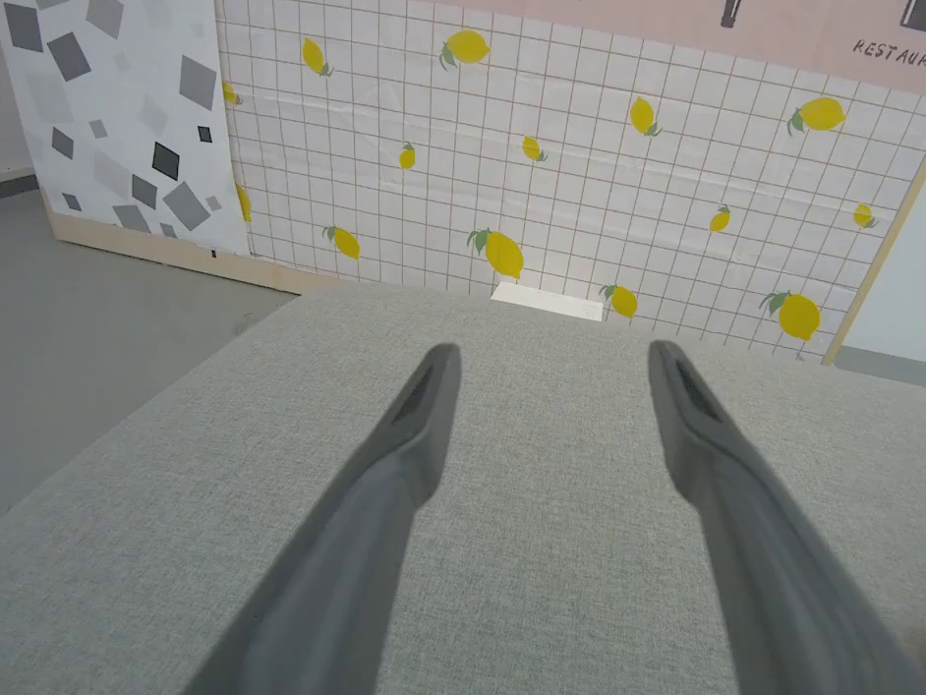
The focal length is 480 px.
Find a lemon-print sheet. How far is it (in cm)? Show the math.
Location: (668, 180)
Edges: (228, 109), (889, 227)
Size in pixels = √((889 − 228)² + (227 − 109)²) = 671 px
Physical size ≈ 126.6 cm
Distance from the camera = focal length × physical size / size in pixels = 480 × 126.6 / 671 = 90.6 cm
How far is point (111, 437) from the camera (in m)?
0.28
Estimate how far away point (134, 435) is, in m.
0.28
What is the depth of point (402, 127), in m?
0.89
